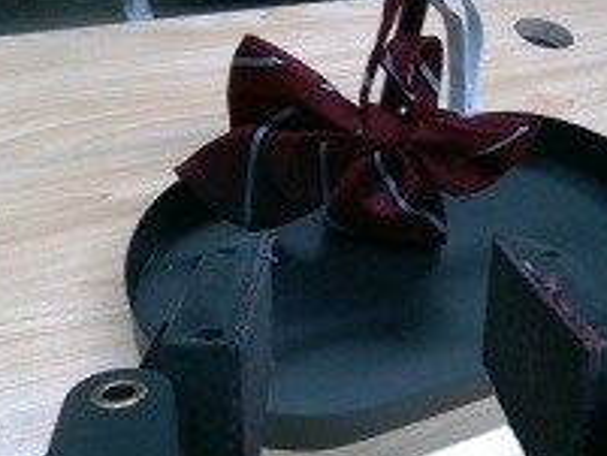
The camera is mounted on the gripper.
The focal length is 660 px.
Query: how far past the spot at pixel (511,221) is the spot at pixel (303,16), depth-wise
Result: Estimated 0.149 metres.
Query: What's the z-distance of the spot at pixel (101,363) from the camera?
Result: It's 0.281 metres away.
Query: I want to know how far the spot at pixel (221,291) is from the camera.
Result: Looks like 0.086 metres.
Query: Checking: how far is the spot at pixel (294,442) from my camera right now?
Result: Roughly 0.256 metres.
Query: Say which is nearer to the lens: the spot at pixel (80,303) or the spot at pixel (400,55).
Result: Going with the spot at pixel (400,55).
